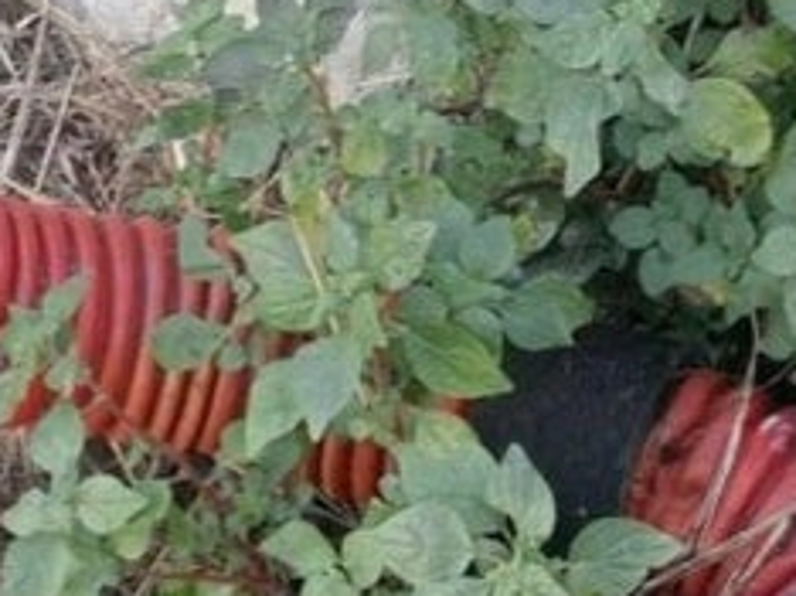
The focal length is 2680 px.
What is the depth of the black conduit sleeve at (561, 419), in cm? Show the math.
Edges: (531, 464), (668, 348)
Real size ≈ 14.1 cm
Size in pixels = √((668 − 531)² + (464 − 348)²) = 180 px
Depth = focal length × real size / size in pixels = 2680 × 14.1 / 180 = 209.9 cm
